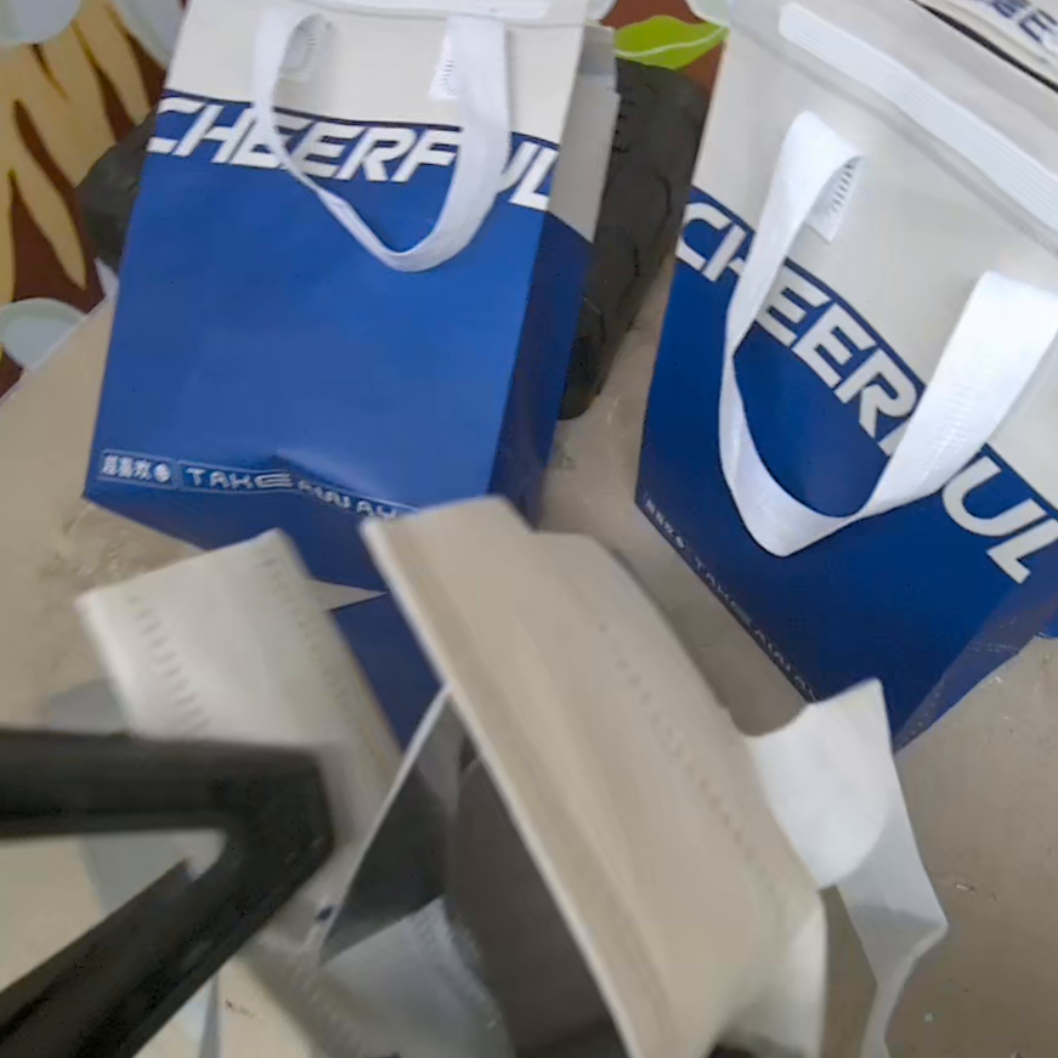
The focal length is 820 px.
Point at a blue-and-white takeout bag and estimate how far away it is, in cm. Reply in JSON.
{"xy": [962, 281], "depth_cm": 25.5}
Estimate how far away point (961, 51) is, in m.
0.234
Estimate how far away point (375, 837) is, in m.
0.116
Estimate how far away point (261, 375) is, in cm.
36.3
